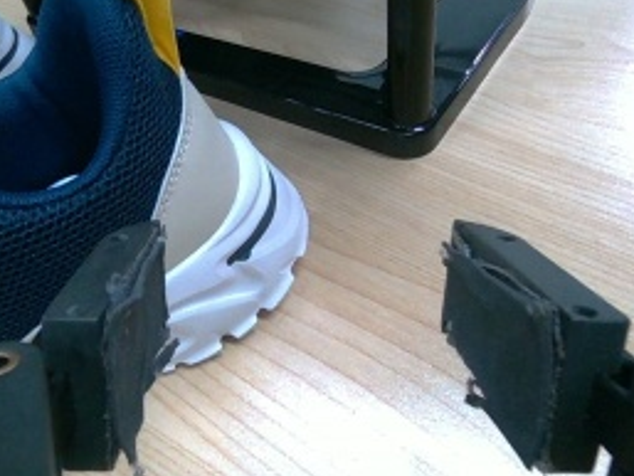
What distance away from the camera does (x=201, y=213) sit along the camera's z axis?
148 millimetres

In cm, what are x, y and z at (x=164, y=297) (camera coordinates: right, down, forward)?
(-2.7, 1.1, 9.3)

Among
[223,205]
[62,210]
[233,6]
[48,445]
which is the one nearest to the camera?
[48,445]

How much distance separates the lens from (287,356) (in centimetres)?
17.1

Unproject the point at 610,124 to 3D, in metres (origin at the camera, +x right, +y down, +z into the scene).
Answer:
(0.113, -0.044, 0.219)

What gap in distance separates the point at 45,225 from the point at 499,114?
0.18 meters

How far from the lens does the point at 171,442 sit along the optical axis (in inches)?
6.17

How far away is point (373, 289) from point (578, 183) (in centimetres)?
8.5

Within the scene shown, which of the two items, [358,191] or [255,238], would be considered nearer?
[255,238]

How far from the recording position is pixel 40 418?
0.182 ft

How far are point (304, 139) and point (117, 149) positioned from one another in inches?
4.81

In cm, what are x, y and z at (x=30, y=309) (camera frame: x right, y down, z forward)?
(-6.8, 1.7, 12.1)

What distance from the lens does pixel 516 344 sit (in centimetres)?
8.1

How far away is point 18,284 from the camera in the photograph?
11.5cm

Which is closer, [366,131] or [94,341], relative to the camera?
[94,341]

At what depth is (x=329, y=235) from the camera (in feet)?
0.65

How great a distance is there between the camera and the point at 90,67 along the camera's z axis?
127 millimetres

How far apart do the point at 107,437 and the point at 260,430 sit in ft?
0.31

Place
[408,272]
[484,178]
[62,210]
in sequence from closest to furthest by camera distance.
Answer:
[62,210] < [408,272] < [484,178]

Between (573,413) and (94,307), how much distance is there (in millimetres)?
65

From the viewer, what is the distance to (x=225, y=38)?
0.29 meters

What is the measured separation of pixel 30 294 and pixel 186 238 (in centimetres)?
4.3

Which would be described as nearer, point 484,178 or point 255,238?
point 255,238
